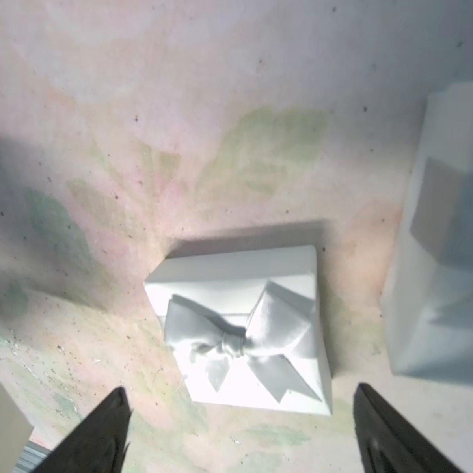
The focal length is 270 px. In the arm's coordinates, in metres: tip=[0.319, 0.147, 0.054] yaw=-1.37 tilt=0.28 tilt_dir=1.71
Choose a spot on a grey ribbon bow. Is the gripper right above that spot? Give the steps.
Grey ribbon bow: at (279, 327)
Spot straight below the gripper: (248, 354)
Error right in the picture ≈ 0.011 m
Error up in the picture ≈ 0.015 m
Picture right, in the arm's axes = (cos(yaw), sin(yaw)) = (cos(-1.37), sin(-1.37)) = (0.199, -0.980)
Picture up, in the arm's axes = (-sin(yaw), cos(yaw)) = (0.980, 0.199)
Move = error right × picture right + error up × picture up = 0.011 × (0.199, -0.980) + 0.015 × (0.980, 0.199) = (0.017, -0.008) m
Goal = tip + move = (0.319, 0.147) + (0.017, -0.008) = (0.336, 0.139) m
Distance to move = √(0.017² + (-0.008)²) = 0.019 m
Lined up (within 0.02 m)? 0.019 < 0.02, so yes
